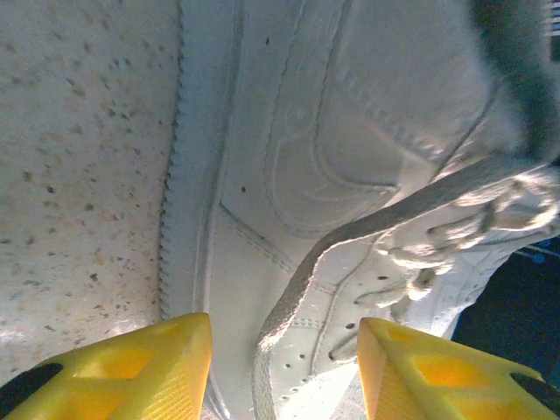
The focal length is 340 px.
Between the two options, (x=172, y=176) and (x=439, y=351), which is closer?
(x=439, y=351)

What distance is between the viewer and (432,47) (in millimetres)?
73

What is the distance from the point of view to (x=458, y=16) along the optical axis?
71 mm

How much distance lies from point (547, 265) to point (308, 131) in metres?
0.821

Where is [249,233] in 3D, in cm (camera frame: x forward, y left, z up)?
(11.2, 1.0, -0.8)

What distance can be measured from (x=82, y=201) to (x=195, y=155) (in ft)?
0.132

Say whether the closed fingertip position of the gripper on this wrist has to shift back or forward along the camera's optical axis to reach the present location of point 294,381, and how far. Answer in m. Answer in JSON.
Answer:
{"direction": "forward", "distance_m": 0.044}

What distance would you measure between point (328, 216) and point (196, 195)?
0.048 metres

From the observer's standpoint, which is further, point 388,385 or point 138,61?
point 138,61

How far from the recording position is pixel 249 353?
132mm

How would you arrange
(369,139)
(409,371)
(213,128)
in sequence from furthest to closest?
(213,128) → (369,139) → (409,371)

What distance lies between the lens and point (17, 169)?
0.097 m

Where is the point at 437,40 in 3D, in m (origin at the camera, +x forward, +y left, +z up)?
(0.073, -0.034, 0.036)

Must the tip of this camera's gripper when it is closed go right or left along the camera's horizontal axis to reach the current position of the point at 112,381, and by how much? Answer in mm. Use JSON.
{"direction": "left", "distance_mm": 31}

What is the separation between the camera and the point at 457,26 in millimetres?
71

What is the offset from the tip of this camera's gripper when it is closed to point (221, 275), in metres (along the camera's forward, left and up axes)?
(0.029, 0.022, 0.011)

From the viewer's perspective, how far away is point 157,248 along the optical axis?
0.454ft

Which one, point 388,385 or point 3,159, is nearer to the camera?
point 388,385

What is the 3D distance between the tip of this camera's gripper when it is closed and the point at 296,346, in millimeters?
42

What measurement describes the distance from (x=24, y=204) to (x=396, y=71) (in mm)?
110

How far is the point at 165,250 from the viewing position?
13.6 centimetres

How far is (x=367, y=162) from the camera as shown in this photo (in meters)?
0.092

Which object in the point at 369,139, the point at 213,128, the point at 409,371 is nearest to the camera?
the point at 409,371

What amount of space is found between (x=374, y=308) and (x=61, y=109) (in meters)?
0.125

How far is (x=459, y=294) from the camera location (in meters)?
0.301

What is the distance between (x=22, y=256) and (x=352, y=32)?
114mm

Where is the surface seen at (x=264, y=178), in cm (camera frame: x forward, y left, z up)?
(10.4, 0.5, 0.9)
